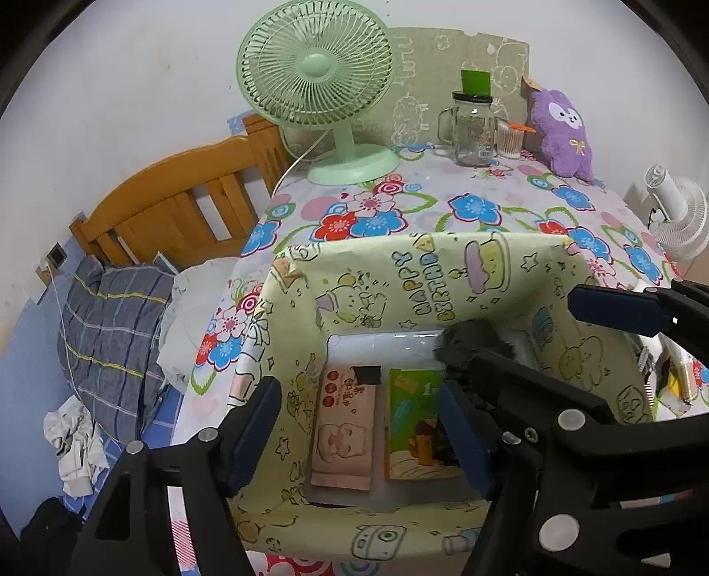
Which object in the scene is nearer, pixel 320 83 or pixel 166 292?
pixel 320 83

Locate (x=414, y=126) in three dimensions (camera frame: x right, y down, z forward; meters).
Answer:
(0.125, -0.396, 0.482)

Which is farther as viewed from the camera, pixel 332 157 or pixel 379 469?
pixel 332 157

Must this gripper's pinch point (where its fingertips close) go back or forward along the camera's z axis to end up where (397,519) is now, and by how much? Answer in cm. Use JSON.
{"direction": "back", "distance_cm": 4.7}

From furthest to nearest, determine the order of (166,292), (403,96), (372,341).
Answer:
(166,292), (403,96), (372,341)

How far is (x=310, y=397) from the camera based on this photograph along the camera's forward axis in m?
0.17

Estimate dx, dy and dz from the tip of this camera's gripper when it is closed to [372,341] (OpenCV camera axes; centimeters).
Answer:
(1.3, -1.0, 8.1)

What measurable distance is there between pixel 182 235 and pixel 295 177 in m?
0.44

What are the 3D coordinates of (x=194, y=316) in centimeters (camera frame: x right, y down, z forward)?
(-27.2, 1.1, 40.0)

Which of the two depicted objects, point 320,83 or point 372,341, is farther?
point 320,83

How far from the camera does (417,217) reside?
329 mm

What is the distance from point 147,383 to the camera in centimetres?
52.8

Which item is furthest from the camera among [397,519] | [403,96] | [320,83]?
[403,96]

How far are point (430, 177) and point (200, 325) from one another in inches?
17.41

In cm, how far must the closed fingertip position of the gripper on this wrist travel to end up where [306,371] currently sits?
5.3

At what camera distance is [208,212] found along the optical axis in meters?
0.64

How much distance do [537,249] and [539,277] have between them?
2.5 cm

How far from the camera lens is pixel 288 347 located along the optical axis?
6.00 inches

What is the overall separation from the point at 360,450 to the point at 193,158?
68.4 cm

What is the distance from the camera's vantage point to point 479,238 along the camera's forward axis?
0.473 ft

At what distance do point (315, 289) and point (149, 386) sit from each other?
649 mm

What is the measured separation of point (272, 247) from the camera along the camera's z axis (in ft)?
1.11

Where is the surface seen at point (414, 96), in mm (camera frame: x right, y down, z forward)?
(119, -440, 427)

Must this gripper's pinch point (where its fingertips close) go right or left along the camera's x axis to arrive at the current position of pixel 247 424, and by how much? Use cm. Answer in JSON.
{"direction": "left", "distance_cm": 3.5}

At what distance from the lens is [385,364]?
19.8cm

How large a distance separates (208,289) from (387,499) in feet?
1.47

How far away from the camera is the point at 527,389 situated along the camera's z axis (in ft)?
0.20
